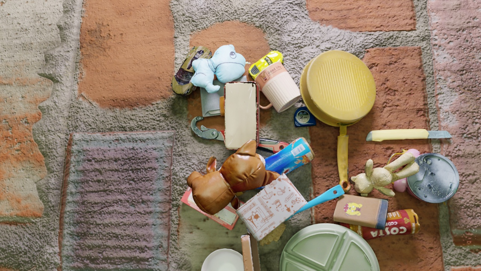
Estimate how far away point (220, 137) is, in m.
0.907
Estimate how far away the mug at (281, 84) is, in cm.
89.8
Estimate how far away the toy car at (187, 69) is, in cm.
93.5
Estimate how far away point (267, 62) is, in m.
0.921
